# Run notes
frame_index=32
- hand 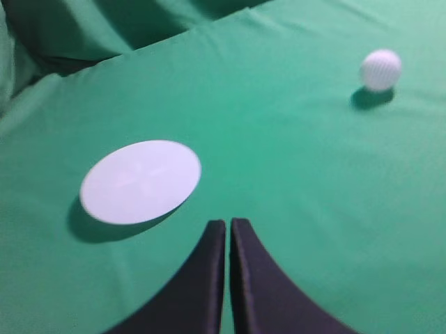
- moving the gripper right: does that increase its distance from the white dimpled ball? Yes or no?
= no
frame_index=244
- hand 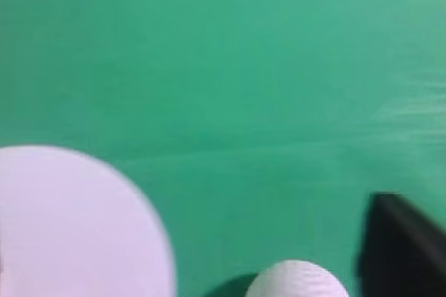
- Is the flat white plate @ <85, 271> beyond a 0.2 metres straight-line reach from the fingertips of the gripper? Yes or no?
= no
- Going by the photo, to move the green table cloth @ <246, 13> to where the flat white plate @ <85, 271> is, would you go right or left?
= left
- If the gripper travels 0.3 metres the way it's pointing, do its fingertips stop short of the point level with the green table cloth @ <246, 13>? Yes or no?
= no
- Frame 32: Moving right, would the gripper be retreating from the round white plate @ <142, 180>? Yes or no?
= yes
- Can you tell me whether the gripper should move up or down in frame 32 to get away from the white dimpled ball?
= down
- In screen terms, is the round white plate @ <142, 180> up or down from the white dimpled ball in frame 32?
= down
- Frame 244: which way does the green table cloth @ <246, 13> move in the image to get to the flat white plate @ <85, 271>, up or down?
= down
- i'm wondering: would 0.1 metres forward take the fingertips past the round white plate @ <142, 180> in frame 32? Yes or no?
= no
